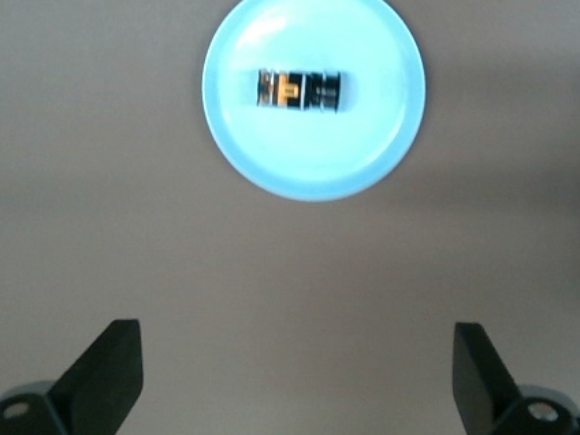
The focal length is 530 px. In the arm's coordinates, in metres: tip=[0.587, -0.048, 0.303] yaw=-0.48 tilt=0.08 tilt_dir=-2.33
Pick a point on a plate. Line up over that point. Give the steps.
Plate: at (315, 160)
Going straight down, the gripper lands at: (327, 163)
Offset right in the picture: about -0.012 m
Offset up in the picture: about 0.003 m
Picture right, in the arm's axes = (cos(yaw), sin(yaw)) = (cos(-0.48), sin(-0.48)) = (0.887, -0.462)
Picture up, in the arm's axes = (-sin(yaw), cos(yaw)) = (0.462, 0.887)
Move = offset right * picture right + offset up * picture up = -0.012 * (0.887, -0.462) + 0.003 * (0.462, 0.887) = (-0.009, 0.008) m
New position = tip + move = (0.587, -0.048) + (-0.009, 0.008) = (0.578, -0.040) m
Length of the move = sqrt((-0.009)^2 + 0.008^2) = 0.012 m
Lined up before the move (within 0.02 m)? 0.012 < 0.02, so yes
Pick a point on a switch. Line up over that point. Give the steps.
Switch: at (301, 88)
Going straight down, the gripper lands at: (327, 163)
Offset right in the picture: about -0.019 m
Offset up in the picture: about 0.068 m
Picture right, in the arm's axes = (cos(yaw), sin(yaw)) = (cos(-0.48), sin(-0.48)) = (0.887, -0.462)
Picture up, in the arm's axes = (-sin(yaw), cos(yaw)) = (0.462, 0.887)
Move = offset right * picture right + offset up * picture up = -0.019 * (0.887, -0.462) + 0.068 * (0.462, 0.887) = (0.015, 0.069) m
New position = tip + move = (0.587, -0.048) + (0.015, 0.069) = (0.602, 0.021) m
Length of the move = sqrt(0.015^2 + 0.069^2) = 0.071 m
Lined up before the move (within 0.02 m)? 0.071 >= 0.02, so no
